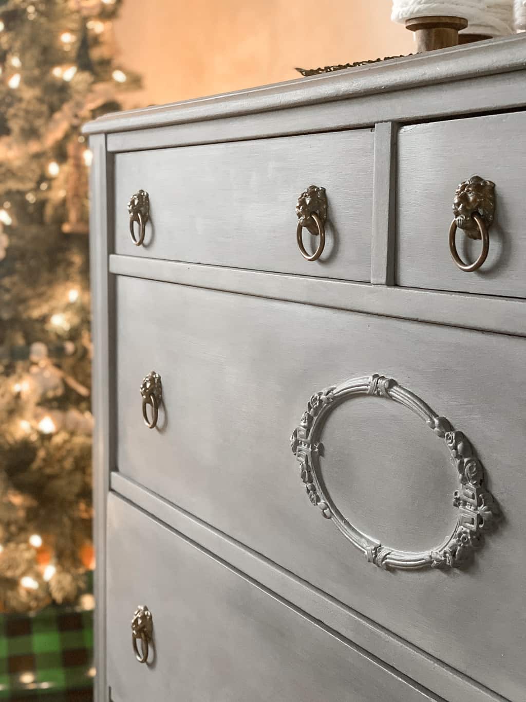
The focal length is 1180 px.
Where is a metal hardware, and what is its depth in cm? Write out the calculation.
Pixel: (472, 217)
Edges: (466, 271), (478, 175)
Size in the image = sqrt((478 - 466)**2 + (271 - 175)**2) = 97 px
Real size ~ 7.7 cm
Depth = focal length * real size / size in the image = 1180 * 7.7 / 97 = 93.7 cm
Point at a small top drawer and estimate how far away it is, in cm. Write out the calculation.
Pixel: (253, 203)
Edges: (114, 205), (371, 203)
Size in the image = sqrt((371 - 114)**2 + (205 - 203)**2) = 257 px
Real size ~ 25.6 cm
Depth = focal length * real size / size in the image = 1180 * 25.6 / 257 = 117.5 cm
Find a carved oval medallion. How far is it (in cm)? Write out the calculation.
Pixel: (460, 454)
Edges: (307, 405), (480, 542)
Size in the image = sqrt((480 - 307)**2 + (542 - 405)**2) = 221 px
Real size ~ 18.9 cm
Depth = focal length * real size / size in the image = 1180 * 18.9 / 221 = 100.9 cm
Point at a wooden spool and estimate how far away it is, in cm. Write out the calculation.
Pixel: (435, 32)
Edges: (406, 28), (465, 28)
Size in the image = 465 - 406 = 59 px
Real size ~ 5.7 cm
Depth = focal length * real size / size in the image = 1180 * 5.7 / 59 = 114.0 cm
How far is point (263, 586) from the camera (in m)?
1.212
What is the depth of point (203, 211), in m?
1.264
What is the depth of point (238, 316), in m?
1.211
